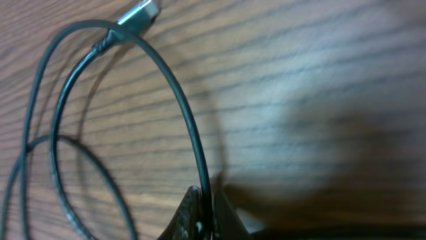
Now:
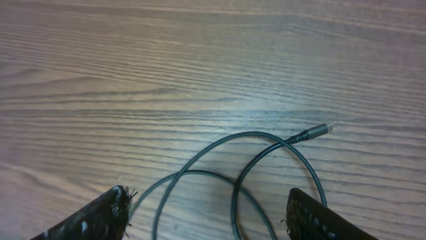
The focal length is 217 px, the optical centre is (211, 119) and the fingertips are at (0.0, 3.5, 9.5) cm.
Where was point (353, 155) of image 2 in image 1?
[206, 40]
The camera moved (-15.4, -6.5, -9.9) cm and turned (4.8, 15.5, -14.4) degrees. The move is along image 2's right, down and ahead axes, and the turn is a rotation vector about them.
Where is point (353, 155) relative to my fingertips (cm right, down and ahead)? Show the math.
Match in image 1: (206, 40)
Lens distortion: small
With the camera's turn undone = (206, 40) rotated by (-4.8, -15.5, 14.4) degrees = (165, 52)
Parallax in x = 165 - 353 = -188 px
Pixels from centre = 165 - 211 = -46 px
Depth = (focal length * move right - pixels from centre * move ahead) / parallax = (217 * (-15.4) - (-46) * (-9.9)) / (-188) = (-3341.8 - 455.4) / (-188) = -3797.2 / (-188) = 20.2 cm
Right of the camera: about 13.4 cm
Down from the camera: about 3.4 cm
Offset = (right, down, depth) - fingertips = (13.4, 3.4, 20.2) - (0.0, 3.5, 9.5) = (13.4, -0.1, 10.7) cm
Would closing now pinch that exact spot? no
